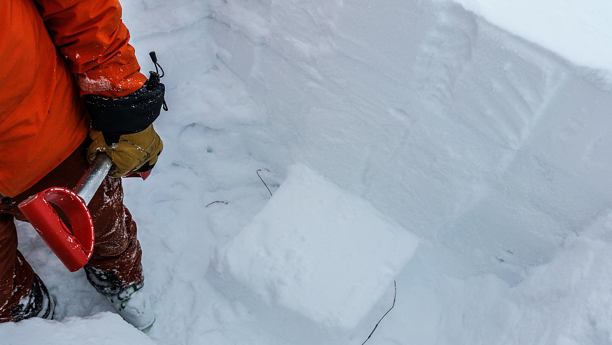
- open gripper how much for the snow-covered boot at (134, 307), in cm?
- I'd put it at 9.8 centimetres.
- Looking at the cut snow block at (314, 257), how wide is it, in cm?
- Something like 40.2 centimetres.
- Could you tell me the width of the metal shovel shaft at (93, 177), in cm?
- Maybe 3.3 centimetres.
